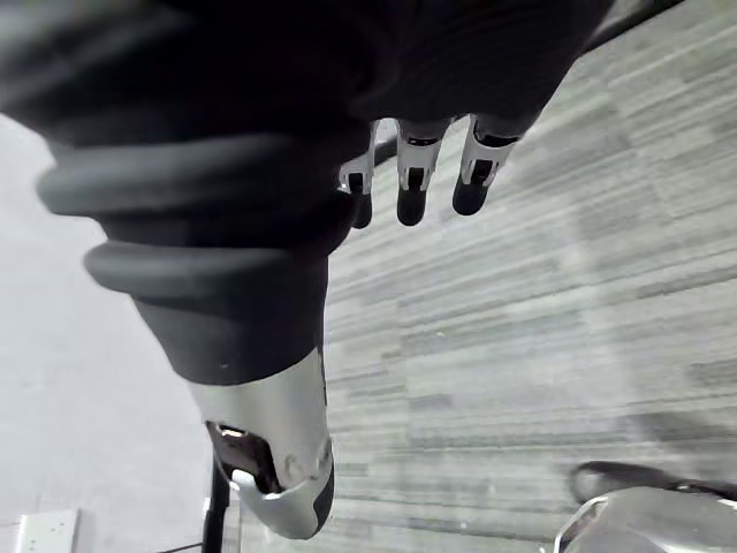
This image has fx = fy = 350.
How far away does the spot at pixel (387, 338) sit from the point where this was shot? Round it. Around 79 cm.
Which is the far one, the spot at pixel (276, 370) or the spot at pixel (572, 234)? The spot at pixel (572, 234).
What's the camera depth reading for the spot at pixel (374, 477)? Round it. Around 72 cm.
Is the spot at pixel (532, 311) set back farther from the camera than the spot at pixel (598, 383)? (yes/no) Yes.
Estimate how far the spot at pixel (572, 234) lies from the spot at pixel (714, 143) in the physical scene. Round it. Around 24 cm.
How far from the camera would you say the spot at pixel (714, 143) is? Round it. Around 54 cm.
